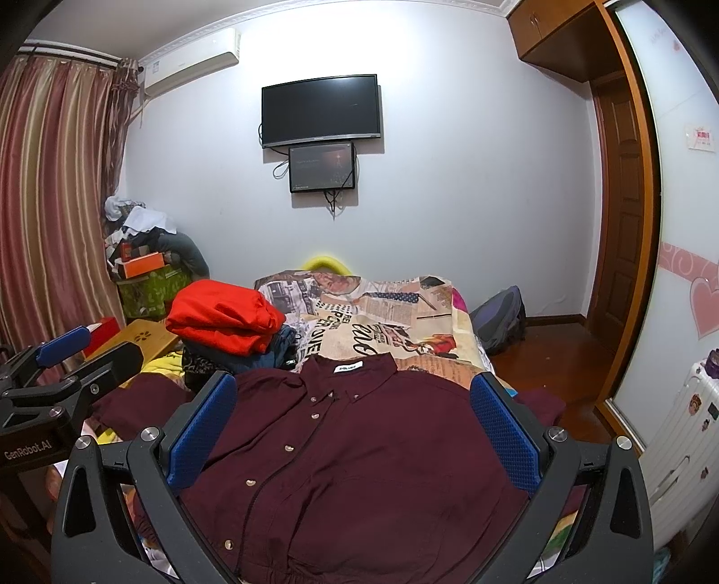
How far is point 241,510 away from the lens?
214 millimetres

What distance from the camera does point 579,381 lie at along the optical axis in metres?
1.116

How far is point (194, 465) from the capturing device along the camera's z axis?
0.221ft

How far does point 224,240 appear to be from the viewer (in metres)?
1.713

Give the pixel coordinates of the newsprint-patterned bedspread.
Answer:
(382, 324)

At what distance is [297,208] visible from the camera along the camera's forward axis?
5.347 ft

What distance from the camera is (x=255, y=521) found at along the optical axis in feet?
0.665

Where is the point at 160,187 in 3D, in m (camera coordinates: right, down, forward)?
(-1.422, -0.823, 1.583)

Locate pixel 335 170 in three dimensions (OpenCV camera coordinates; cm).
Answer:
(-9.0, -72.8, 147.1)

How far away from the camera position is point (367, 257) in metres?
1.715

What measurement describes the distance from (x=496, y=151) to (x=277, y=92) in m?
1.418

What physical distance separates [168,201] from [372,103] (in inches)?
60.95

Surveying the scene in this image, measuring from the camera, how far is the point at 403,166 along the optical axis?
1.501 meters

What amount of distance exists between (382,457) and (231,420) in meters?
0.263

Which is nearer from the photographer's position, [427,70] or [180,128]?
[427,70]

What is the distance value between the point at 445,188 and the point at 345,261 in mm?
782

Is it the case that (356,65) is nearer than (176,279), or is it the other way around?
(356,65)

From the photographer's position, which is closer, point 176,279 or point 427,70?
point 427,70
